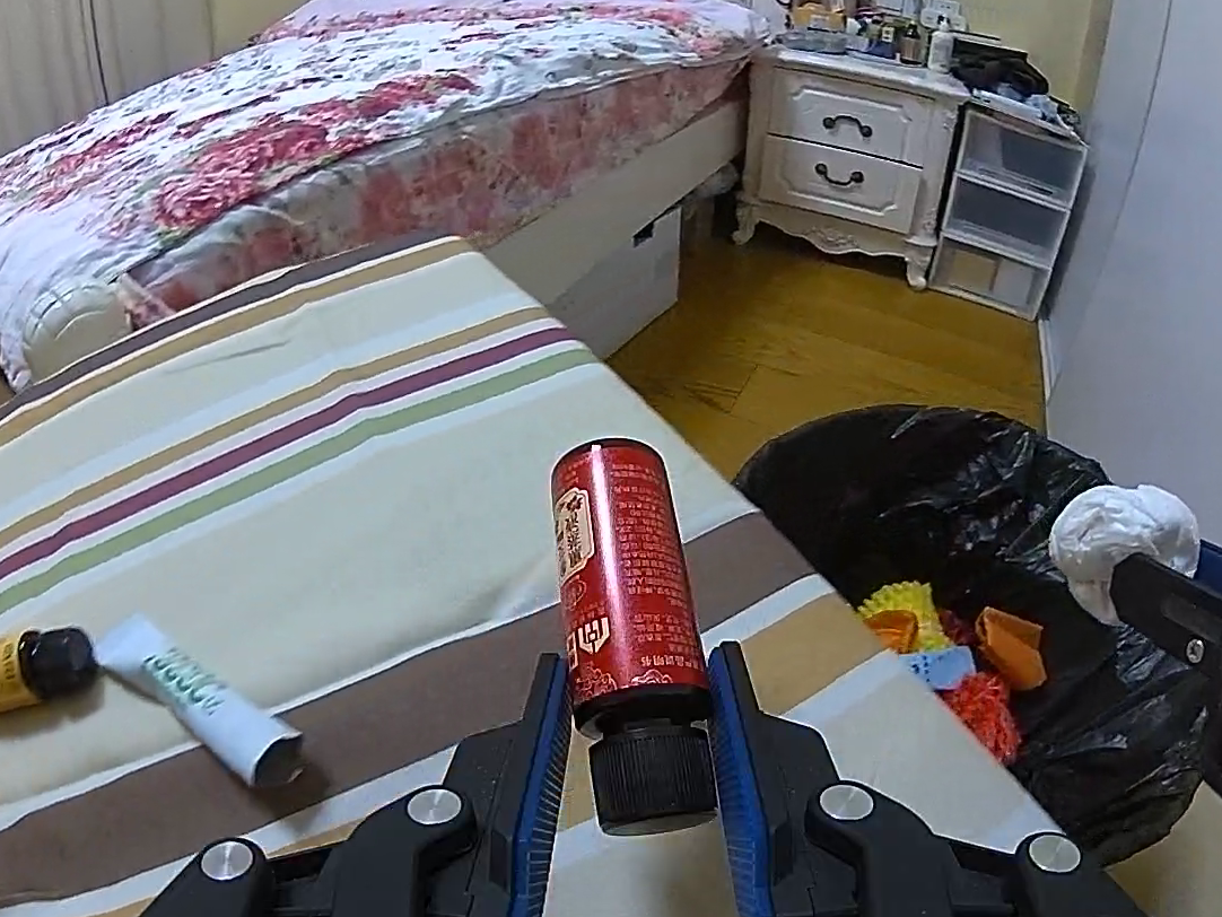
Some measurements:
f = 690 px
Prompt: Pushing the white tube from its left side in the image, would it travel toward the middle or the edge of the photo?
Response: the middle

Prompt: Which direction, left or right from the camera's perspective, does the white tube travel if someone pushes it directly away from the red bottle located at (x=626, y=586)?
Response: left

